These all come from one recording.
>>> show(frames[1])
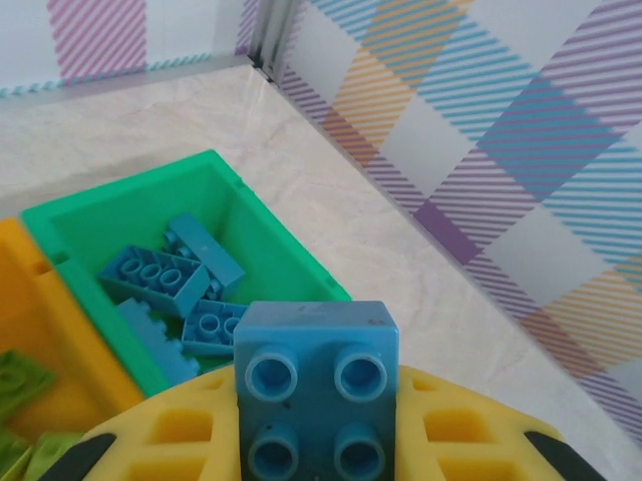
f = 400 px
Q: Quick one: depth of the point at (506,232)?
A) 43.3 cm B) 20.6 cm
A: A
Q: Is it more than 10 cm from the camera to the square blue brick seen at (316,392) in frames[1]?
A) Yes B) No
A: B
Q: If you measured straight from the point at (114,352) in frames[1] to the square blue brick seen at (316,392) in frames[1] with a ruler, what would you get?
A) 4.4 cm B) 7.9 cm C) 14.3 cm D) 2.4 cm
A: C
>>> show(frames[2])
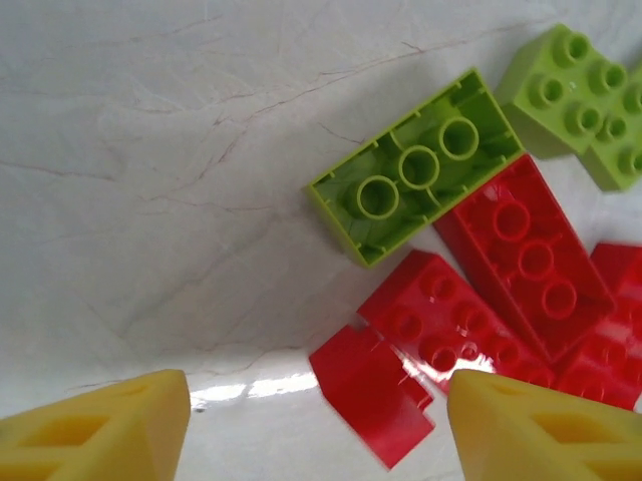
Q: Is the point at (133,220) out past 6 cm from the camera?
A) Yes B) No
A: A
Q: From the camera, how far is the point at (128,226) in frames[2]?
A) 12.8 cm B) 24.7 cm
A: A
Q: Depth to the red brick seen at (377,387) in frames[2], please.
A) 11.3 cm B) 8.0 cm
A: A
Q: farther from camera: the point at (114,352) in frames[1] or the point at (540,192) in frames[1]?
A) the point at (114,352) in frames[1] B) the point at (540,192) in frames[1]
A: B
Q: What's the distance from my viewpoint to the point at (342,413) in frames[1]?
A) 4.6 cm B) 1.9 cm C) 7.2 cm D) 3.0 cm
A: C
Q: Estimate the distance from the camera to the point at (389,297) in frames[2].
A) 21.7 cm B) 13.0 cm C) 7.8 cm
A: B
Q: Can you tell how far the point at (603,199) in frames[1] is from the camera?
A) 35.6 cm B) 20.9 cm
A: A
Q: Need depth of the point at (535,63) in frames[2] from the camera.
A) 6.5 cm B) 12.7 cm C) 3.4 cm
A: B
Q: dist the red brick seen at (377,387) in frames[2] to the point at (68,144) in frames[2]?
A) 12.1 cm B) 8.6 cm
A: A
